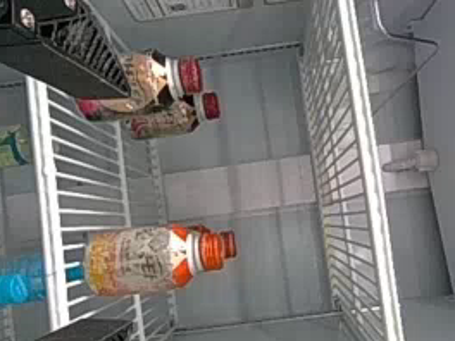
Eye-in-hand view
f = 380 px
Not the length, the width: how wide is the orange-capped bottle at x=143, y=262? Use millimetres. Tell me briefly.
About 62 millimeters, judging by the image.
Measure longest side of the orange-capped bottle at x=143, y=262. Use millimetres. Answer in a sentence.
I make the orange-capped bottle at x=143, y=262 about 133 millimeters.
